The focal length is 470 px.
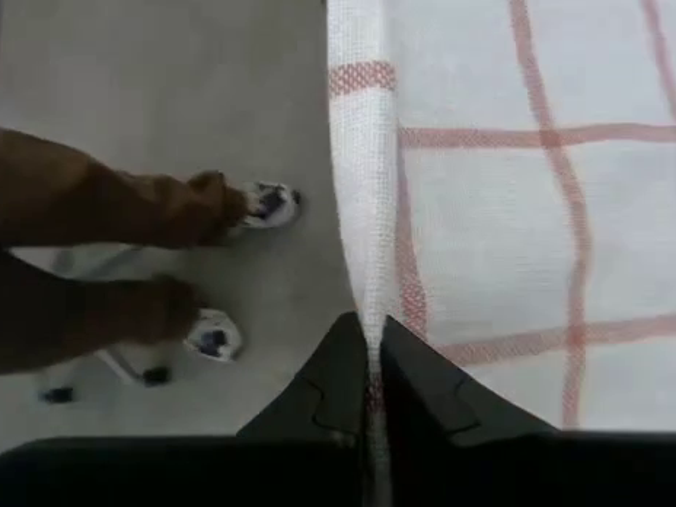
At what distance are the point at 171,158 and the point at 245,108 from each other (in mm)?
227

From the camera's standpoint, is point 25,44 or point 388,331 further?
point 25,44

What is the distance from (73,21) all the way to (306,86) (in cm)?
89.1

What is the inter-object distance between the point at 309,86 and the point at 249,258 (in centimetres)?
39.2

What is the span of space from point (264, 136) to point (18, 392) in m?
0.928

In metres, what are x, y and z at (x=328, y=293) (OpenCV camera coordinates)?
(-0.019, 0.079, 0.925)

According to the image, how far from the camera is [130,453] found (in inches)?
1.31

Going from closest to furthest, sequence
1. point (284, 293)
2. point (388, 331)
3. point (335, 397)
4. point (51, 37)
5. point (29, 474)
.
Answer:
point (29, 474)
point (335, 397)
point (388, 331)
point (284, 293)
point (51, 37)

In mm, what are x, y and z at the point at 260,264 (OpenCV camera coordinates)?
(-164, 23, 991)

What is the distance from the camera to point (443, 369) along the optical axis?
0.076 m

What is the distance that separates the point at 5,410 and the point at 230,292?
29.69 inches

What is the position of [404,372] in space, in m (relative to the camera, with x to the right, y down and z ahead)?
(0.011, 0.019, 0.076)

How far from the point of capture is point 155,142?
1.172 meters

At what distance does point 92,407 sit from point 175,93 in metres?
0.787

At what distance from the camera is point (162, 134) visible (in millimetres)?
1168

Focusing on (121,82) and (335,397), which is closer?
(335,397)

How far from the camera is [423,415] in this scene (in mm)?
66

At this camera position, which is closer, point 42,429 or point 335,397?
point 335,397

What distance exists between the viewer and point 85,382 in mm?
1118

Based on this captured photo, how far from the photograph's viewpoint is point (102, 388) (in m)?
1.093

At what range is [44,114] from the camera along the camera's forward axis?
138.1 centimetres

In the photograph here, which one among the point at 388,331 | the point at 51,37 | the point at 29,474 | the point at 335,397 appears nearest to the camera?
the point at 29,474

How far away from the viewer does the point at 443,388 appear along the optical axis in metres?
0.070
